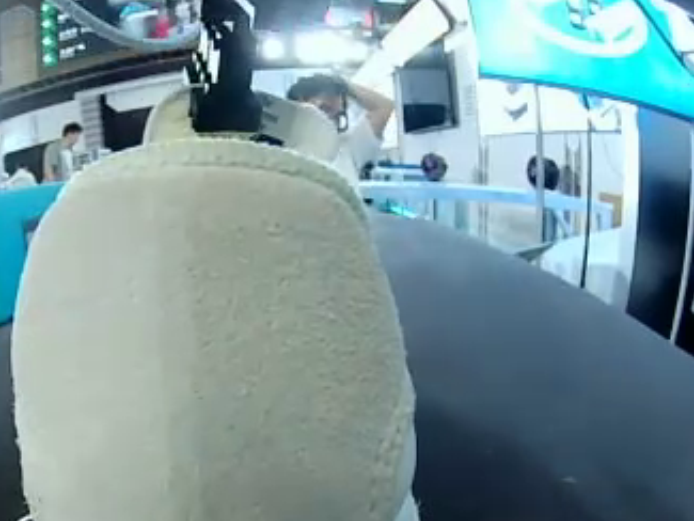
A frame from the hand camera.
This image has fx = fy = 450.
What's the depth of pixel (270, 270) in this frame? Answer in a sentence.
From the lens, pixel (270, 270) is about 0.06 m away.
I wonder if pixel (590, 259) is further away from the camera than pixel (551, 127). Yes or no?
No
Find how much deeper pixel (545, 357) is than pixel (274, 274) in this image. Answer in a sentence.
The camera's distance to pixel (545, 357) is greater than its distance to pixel (274, 274) by 0.24 m.
